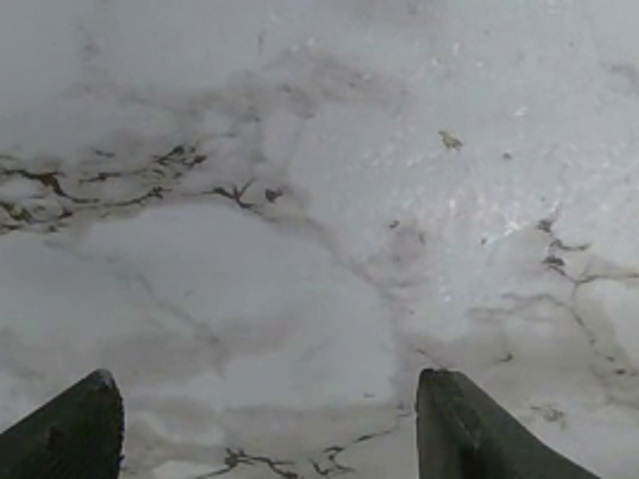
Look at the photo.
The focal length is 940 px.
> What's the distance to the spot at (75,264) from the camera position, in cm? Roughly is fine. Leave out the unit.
20
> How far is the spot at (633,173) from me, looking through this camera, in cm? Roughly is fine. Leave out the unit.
22
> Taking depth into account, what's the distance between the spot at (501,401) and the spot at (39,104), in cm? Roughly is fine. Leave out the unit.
13
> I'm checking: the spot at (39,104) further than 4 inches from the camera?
yep
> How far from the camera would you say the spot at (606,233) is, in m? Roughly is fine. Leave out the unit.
0.23
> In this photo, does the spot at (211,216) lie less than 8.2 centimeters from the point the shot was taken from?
nope
